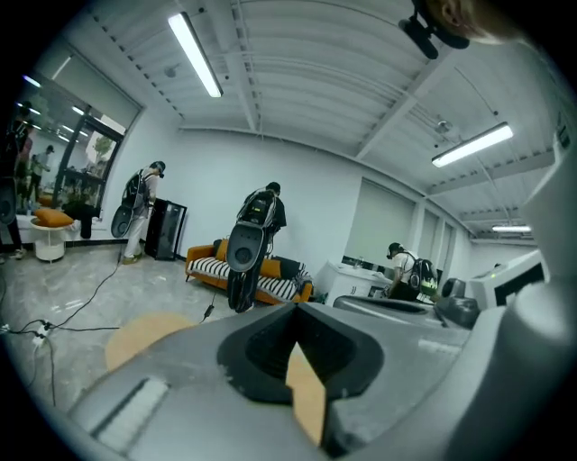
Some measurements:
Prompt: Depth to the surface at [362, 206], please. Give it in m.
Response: Roughly 2.26 m.

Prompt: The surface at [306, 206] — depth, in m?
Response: Roughly 2.18 m.

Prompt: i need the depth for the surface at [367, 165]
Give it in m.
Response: Roughly 2.03 m.

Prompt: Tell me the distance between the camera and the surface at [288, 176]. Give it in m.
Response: Roughly 2.16 m.

